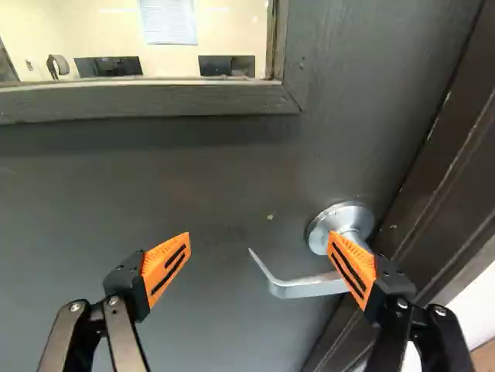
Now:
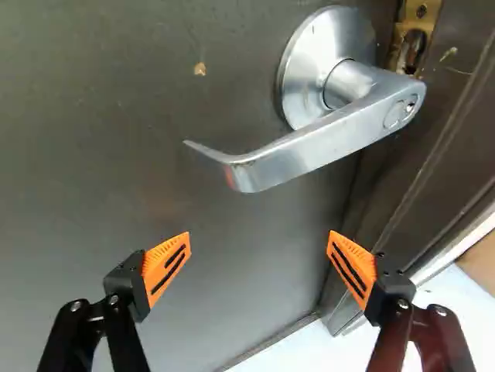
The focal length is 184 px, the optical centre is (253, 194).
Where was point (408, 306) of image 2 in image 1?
on the gripper
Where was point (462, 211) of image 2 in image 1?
hidden
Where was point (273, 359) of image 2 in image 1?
out of view
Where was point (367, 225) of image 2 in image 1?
[344, 306]
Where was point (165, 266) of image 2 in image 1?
on the gripper
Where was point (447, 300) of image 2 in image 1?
out of view
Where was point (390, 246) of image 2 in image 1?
[357, 328]
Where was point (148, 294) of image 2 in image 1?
on the gripper
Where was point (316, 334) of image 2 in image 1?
out of view
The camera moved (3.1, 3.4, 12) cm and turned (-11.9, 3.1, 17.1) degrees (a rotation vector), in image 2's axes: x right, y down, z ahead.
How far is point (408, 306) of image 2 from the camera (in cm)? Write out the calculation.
In image 1: it moves with the camera, so can't triangulate
Estimated depth ≈ 10.0 cm
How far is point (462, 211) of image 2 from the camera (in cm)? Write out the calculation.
In image 1: hidden, so can't triangulate
Estimated depth ≈ 15.4 cm
